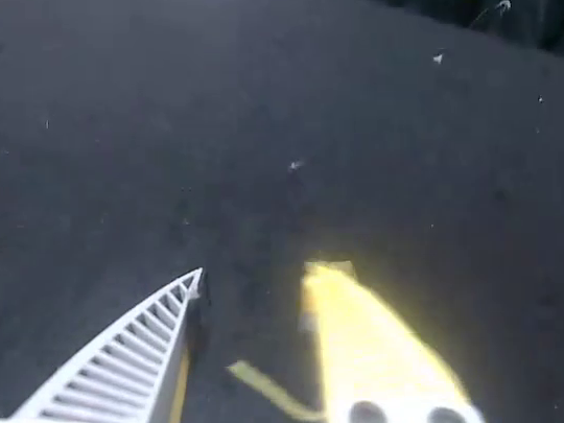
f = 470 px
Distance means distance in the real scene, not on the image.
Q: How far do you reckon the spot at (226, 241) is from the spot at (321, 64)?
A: The estimated distance from the spot at (321, 64) to the spot at (226, 241) is 17.4 cm.
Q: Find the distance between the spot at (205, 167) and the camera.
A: In camera coordinates, the spot at (205, 167) has a depth of 28.0 cm.
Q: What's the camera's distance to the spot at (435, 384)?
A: The spot at (435, 384) appears at a camera distance of 8.6 cm.
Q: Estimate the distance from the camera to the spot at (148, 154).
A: Seen from the camera, the spot at (148, 154) lies at a depth of 28.5 cm.
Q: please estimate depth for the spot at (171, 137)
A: The range from the camera to the spot at (171, 137) is 29.5 cm.
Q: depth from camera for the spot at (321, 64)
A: In this image, the depth of the spot at (321, 64) is roughly 35.2 cm.
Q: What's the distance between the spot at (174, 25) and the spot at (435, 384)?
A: The spot at (174, 25) and the spot at (435, 384) sit about 36.3 cm from each other.
